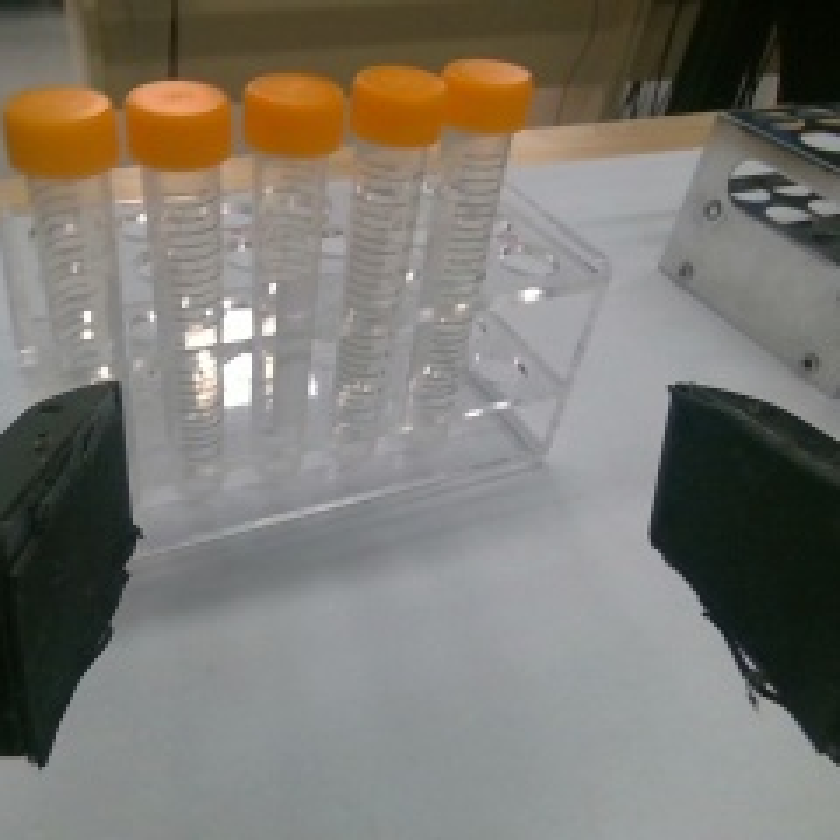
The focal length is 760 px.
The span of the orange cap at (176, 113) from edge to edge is 2 cm.
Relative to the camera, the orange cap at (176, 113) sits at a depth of 14 cm.
